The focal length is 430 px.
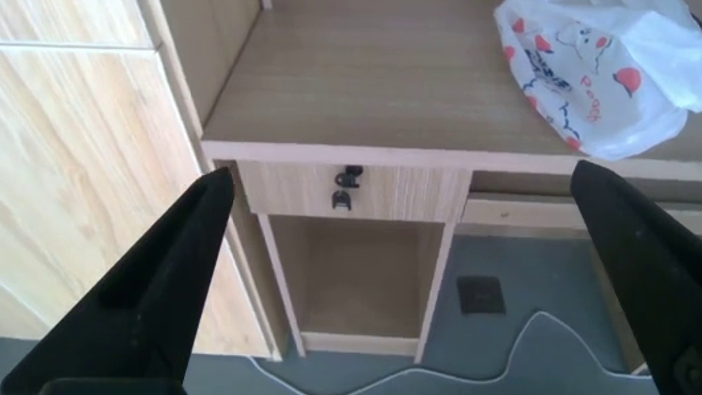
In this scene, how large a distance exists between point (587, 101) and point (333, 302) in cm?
67.0

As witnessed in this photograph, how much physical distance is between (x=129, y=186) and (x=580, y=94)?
0.53 meters

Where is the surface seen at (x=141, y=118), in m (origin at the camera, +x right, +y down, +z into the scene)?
(-0.222, -0.083, 0.460)

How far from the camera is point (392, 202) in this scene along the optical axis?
0.55 m

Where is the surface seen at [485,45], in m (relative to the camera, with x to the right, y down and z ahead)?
(0.188, -0.212, 0.599)

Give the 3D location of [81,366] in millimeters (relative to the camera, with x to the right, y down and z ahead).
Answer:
(-44, 27, 71)

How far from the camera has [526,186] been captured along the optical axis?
0.55 metres

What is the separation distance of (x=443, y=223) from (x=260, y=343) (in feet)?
1.53

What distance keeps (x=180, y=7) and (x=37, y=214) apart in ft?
1.22

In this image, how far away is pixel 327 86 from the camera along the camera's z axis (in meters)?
0.54

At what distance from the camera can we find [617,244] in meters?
0.10

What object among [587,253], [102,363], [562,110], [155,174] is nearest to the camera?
[102,363]

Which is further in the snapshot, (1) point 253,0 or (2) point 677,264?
(1) point 253,0

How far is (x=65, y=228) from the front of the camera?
610mm

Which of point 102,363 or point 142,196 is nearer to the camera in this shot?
point 102,363

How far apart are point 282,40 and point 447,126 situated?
0.27 m

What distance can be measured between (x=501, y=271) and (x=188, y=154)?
0.88 metres

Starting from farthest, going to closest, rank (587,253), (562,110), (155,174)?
(587,253) > (155,174) > (562,110)

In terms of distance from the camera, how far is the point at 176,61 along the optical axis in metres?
0.42

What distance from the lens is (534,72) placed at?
490mm

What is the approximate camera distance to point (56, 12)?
0.38 meters

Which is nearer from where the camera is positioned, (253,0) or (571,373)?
(253,0)

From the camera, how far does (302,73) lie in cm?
55.9
